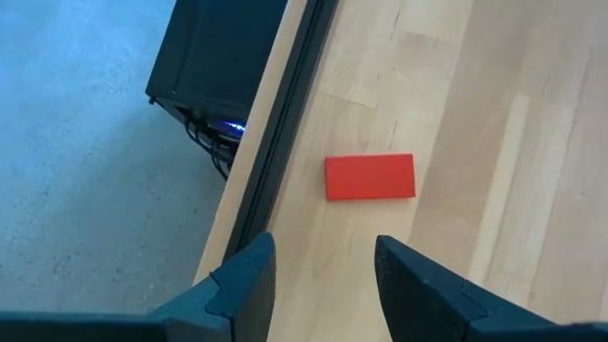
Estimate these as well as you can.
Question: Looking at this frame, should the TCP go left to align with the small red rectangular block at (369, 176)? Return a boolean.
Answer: False

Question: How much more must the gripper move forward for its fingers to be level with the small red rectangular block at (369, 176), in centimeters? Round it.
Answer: 13 centimeters

